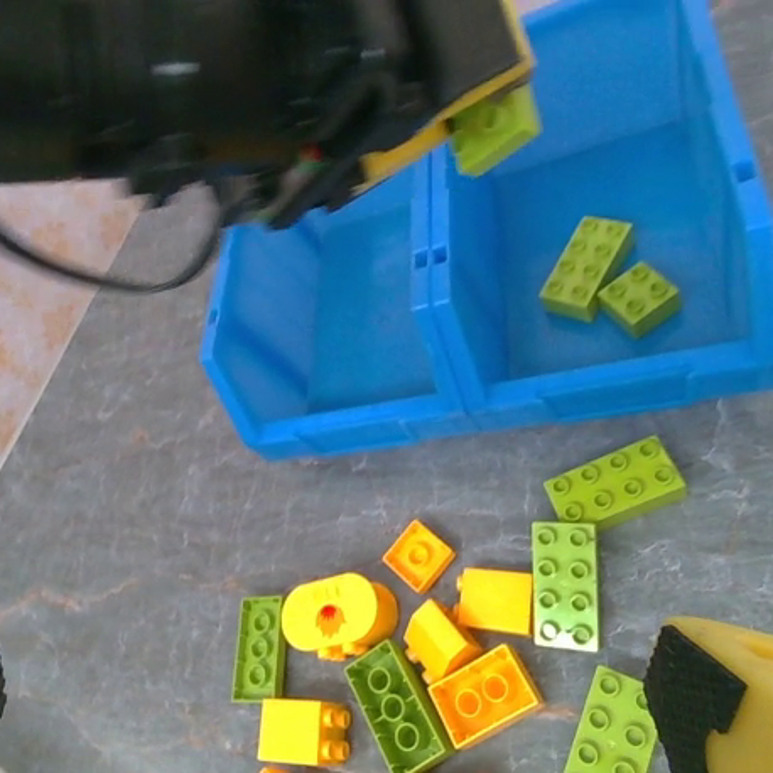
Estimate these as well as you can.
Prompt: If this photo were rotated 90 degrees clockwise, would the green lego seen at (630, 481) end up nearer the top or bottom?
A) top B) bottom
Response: B

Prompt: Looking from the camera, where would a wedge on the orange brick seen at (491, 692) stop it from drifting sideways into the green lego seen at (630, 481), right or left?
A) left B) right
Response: B

